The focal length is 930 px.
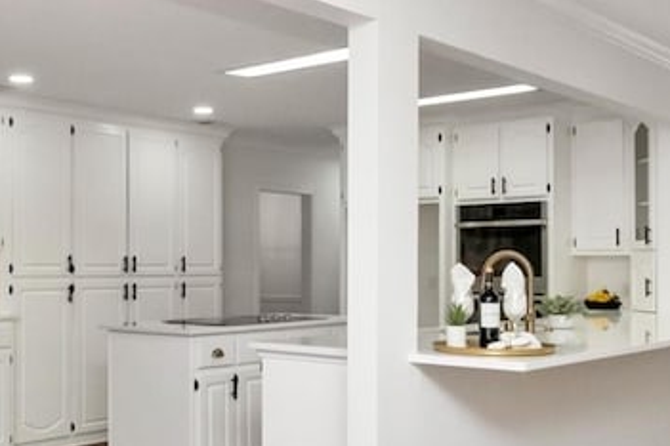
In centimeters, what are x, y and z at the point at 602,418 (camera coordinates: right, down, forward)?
(124, 91, 439)

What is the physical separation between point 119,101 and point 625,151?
3.38 m

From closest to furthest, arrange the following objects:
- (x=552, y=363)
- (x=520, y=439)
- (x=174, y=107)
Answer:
(x=552, y=363) < (x=520, y=439) < (x=174, y=107)

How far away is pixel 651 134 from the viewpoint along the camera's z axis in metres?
6.18

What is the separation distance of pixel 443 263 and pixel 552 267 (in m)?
0.80

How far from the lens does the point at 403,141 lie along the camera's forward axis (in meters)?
3.23

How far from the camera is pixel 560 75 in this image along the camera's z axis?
413 centimetres

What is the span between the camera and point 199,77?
17.9 feet

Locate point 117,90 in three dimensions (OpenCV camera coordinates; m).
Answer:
(-1.36, -0.83, 5.84)

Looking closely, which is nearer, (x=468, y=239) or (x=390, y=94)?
(x=390, y=94)

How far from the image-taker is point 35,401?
609 centimetres

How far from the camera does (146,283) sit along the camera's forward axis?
22.8 feet

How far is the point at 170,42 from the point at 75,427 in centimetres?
304

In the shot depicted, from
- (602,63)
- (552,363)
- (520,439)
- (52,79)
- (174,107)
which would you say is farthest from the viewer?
(174,107)

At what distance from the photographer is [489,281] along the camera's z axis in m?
3.57

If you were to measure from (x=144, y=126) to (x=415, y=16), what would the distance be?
3.99 m

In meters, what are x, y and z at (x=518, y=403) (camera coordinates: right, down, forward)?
(0.73, 0.72, 3.74)

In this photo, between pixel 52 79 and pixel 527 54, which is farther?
pixel 52 79

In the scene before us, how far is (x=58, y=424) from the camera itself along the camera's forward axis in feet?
20.4

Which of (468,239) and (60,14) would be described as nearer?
(60,14)

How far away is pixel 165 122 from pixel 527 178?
267cm

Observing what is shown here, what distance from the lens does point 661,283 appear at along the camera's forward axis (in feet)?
19.6

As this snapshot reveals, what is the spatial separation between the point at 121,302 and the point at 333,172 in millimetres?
3120
